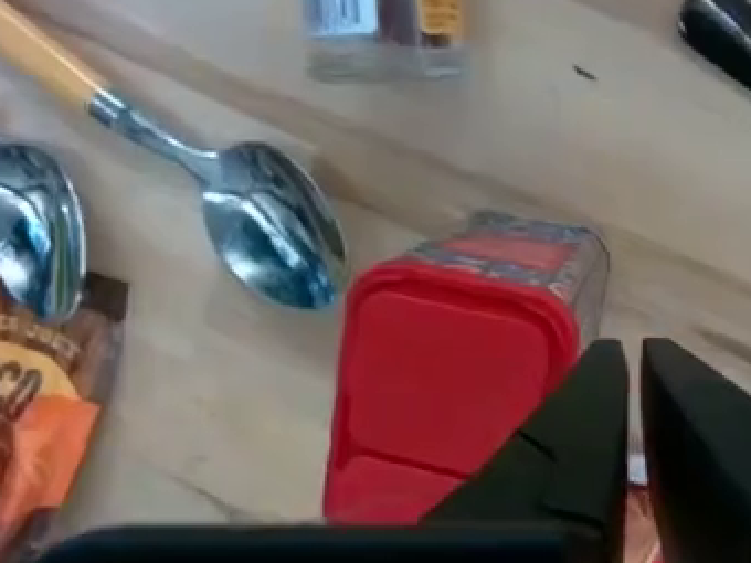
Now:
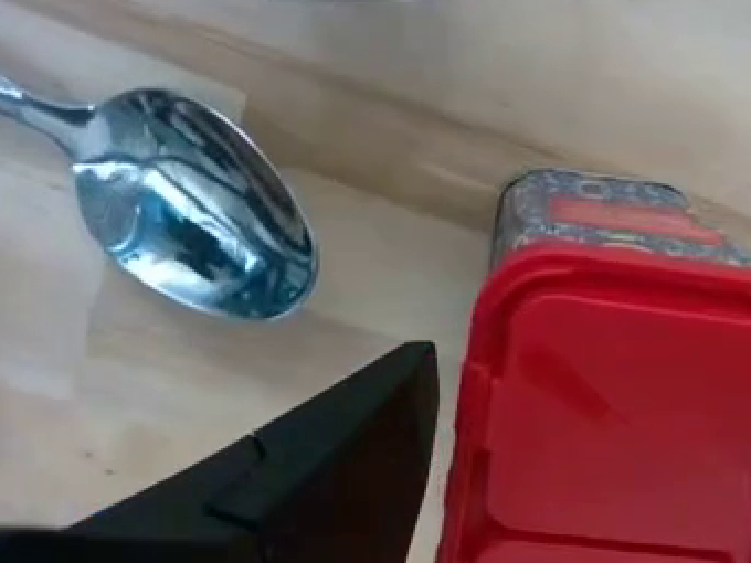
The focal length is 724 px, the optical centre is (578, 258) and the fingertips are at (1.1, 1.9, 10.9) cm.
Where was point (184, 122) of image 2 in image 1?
[266, 166]
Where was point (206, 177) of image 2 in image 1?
[280, 204]
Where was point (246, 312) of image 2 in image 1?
[294, 301]
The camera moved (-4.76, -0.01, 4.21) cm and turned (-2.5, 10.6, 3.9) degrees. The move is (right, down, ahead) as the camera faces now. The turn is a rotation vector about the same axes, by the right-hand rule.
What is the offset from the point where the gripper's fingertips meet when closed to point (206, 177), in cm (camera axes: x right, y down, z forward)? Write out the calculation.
Match in image 1: (280, 204)
Lens distortion: small
With the camera's turn undone = (280, 204) rotated by (2.5, -10.6, -3.9) degrees = (102, 192)
Shift in x = 102 - 206 = -104 px
Pixels from centre = 102 - 578 = -476 px
Depth = (focal length · move right - pixels from centre · move ahead) / shift = (724 · (-4.76) - (-476) · 4.21) / (-104) = (-3446.24 - (-2003.96)) / (-104) = -1442.28 / (-104) = 13.9 cm
Right of the camera = (x - centre x) · depth / focal length = (206 - 578) · 13.9 / 724 = -7.1 cm
Down from the camera = (y - centre y) · depth / focal length = (177 - 258) · 13.9 / 724 = -1.6 cm
Offset = (right, down, depth) - fingertips = (-7.1, -1.6, 13.9) - (1.1, 1.9, 10.9) = (-8.2, -3.5, 3.0) cm
Would closing now pinch that exact spot? no
